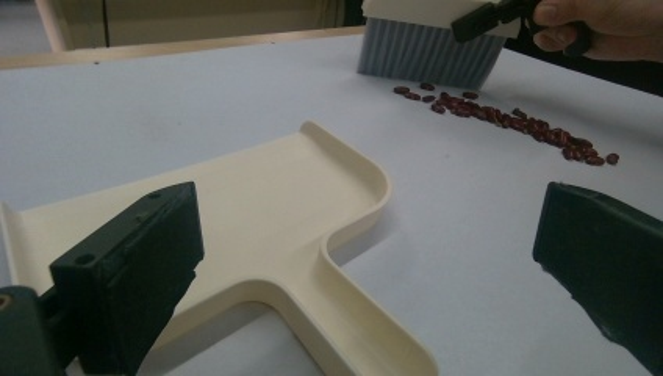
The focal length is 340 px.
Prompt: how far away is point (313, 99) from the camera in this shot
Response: 31.6cm

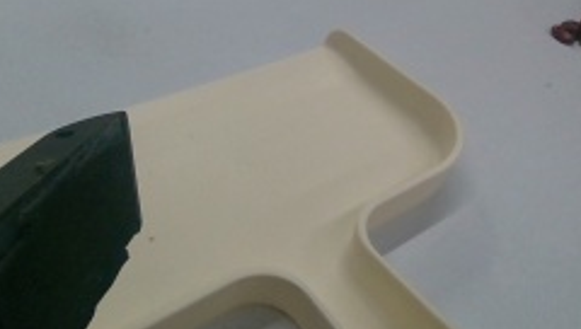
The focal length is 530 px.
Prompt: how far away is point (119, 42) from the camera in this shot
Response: 25.7cm

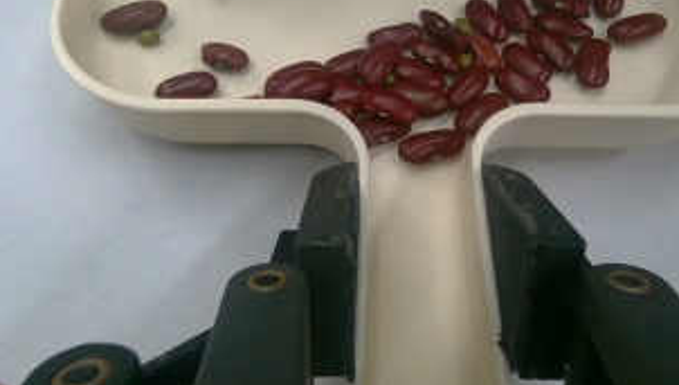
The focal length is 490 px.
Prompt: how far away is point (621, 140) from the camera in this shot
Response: 10.3cm

